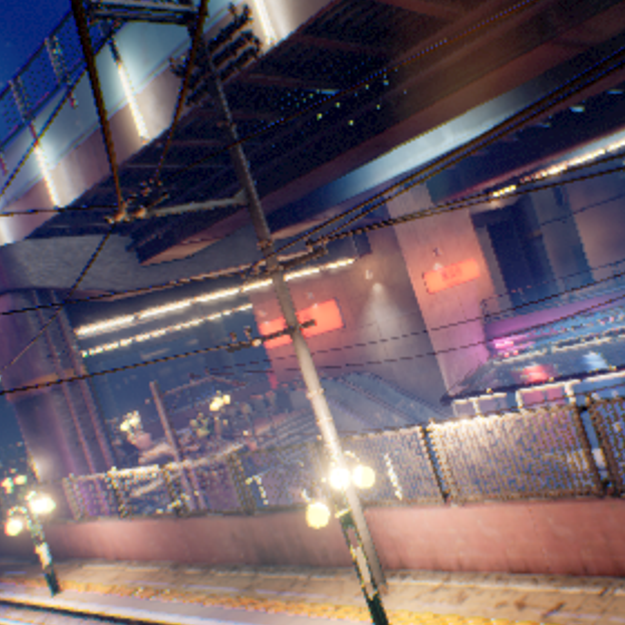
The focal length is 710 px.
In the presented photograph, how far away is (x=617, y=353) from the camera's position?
30.0 m

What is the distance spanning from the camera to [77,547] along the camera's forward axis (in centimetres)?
2003

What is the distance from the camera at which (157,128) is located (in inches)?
671

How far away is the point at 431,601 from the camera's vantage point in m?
9.66

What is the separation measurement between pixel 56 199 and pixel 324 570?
13684 millimetres

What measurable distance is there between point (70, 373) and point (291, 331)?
15.2 meters

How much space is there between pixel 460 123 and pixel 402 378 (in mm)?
17027

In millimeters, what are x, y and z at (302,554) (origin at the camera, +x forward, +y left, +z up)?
(12849, 107, -4329)

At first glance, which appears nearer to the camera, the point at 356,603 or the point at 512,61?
the point at 356,603

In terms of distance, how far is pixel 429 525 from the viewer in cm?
1042

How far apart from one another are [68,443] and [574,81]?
22.0 metres

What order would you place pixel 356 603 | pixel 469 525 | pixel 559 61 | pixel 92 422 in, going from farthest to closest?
pixel 92 422
pixel 559 61
pixel 356 603
pixel 469 525

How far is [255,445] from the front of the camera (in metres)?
31.4

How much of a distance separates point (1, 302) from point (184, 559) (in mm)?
11955

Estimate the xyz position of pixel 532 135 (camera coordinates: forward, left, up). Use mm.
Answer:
(31428, -10075, 8043)

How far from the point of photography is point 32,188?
22.2 meters

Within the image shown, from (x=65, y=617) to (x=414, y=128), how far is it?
1346 centimetres

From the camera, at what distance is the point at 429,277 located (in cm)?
3468

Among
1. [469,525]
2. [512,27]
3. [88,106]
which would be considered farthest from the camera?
[88,106]

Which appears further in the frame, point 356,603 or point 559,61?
point 559,61

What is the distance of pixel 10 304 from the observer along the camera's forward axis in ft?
76.9

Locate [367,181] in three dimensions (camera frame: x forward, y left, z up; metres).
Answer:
(24.46, -2.00, 4.48)
